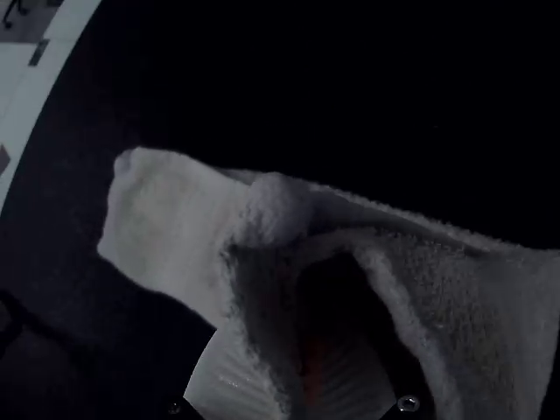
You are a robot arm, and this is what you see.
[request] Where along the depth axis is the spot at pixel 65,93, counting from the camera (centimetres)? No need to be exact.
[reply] 47 centimetres
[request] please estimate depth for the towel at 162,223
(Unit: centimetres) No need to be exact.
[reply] 32 centimetres
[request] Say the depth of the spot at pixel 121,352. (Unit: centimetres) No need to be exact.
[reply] 32 centimetres
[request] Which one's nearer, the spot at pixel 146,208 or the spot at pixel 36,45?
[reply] The spot at pixel 146,208
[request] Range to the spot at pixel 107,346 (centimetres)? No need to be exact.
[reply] 33 centimetres
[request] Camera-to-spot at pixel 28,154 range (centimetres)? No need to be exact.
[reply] 48 centimetres
